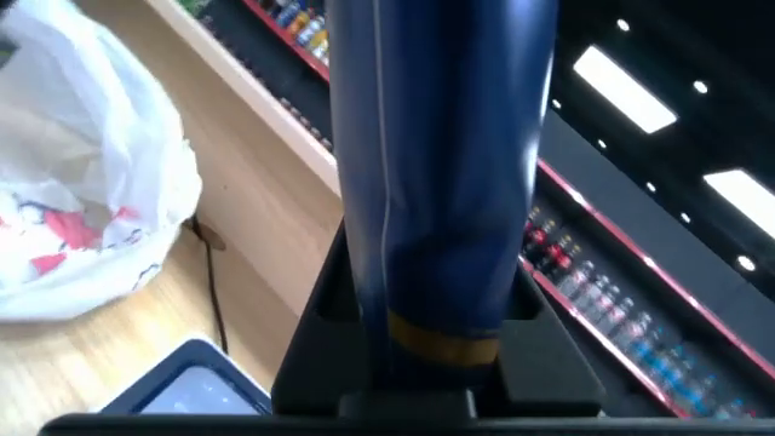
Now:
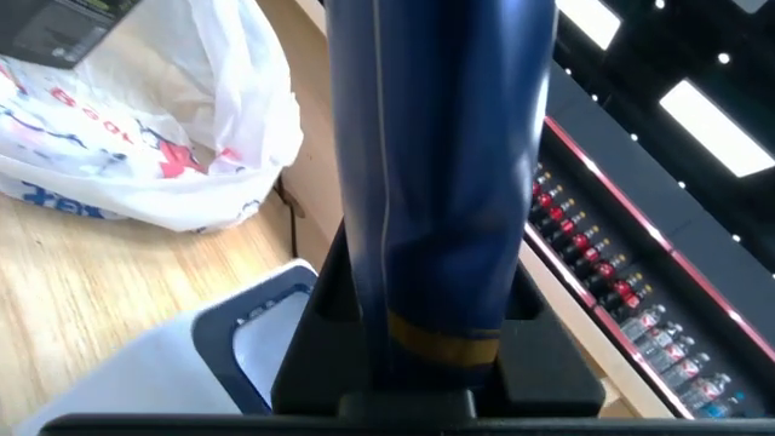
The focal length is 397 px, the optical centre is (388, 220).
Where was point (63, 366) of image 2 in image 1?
out of view
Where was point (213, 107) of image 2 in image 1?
[102, 164]
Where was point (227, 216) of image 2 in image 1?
[122, 290]
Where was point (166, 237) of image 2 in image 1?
[59, 322]
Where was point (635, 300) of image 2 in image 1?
[567, 261]
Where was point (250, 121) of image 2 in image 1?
[143, 175]
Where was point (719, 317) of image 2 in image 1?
[638, 264]
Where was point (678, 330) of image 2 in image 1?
[606, 281]
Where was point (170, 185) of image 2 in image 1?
[48, 283]
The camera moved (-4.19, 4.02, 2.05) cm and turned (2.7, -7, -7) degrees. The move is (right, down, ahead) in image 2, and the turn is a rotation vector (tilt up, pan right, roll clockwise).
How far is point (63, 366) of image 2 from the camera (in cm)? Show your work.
In image 1: out of view, so can't triangulate
Depth by eye ≈ 14.6 cm
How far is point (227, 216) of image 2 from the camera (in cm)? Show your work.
In image 1: (122, 290)
Lens distortion: small
Corrected for the turn = (122, 290) rotated by (-2.7, 7, 7) degrees = (179, 276)
Shift in y = 276 - 216 = 60 px
Pixels from centre = 276 - 220 = 56 px
Depth = (focal length * move down - pixels from centre * move ahead) / shift = (397 * 4.02 - 56 * 2.05) / 60 = (1595.94 - 114.8) / 60 = 1481.14 / 60 = 24.7 cm
